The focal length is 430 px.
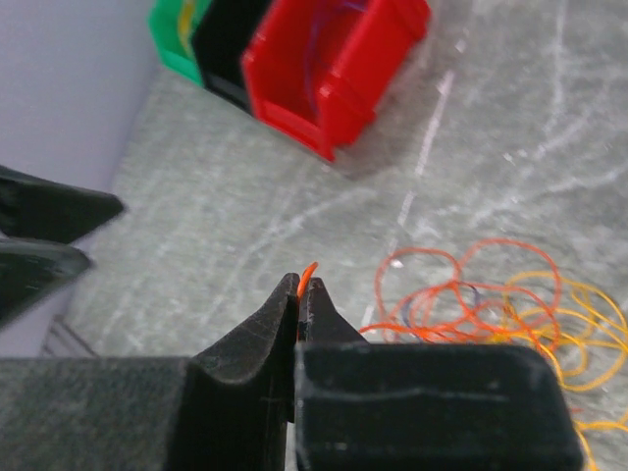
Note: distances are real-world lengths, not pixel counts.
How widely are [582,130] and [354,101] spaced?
0.179 metres

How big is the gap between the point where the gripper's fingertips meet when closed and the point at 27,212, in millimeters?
206

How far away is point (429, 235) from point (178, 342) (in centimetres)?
32.3

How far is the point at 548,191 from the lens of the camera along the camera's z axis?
0.304 m

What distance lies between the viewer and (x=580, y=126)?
0.301 metres

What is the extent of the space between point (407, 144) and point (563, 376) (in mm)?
219

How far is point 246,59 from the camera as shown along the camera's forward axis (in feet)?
1.360

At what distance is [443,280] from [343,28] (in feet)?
0.938

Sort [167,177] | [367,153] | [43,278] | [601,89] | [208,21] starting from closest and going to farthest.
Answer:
[43,278] < [601,89] < [367,153] < [208,21] < [167,177]

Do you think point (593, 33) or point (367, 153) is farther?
point (367, 153)

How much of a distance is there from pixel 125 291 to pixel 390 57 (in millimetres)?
458

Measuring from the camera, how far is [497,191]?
0.326 metres

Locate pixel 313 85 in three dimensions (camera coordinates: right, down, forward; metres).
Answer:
(-0.001, -0.163, 0.461)

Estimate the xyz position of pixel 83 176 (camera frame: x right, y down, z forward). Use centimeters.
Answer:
(-35.7, -9.2, 66.1)

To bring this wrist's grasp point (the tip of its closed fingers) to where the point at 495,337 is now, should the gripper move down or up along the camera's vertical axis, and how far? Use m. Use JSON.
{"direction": "down", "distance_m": 0.055}

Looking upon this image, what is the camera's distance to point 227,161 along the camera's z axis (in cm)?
52.6

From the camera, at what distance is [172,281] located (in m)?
0.535

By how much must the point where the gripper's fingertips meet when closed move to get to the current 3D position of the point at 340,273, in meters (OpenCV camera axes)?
(0.027, 0.017, 0.243)

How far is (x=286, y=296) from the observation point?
117mm

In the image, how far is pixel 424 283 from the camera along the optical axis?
0.343 m

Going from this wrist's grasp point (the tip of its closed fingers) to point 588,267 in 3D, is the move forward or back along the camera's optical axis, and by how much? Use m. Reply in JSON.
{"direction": "forward", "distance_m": 0.130}

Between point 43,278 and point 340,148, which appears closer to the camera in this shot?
point 43,278

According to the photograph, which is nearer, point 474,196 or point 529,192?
point 529,192

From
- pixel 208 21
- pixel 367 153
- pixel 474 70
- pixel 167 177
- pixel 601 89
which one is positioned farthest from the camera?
pixel 167 177

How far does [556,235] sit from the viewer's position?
0.295 metres

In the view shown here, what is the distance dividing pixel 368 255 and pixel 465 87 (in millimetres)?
167

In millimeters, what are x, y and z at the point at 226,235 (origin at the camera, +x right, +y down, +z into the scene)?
(-102, -1, 495)
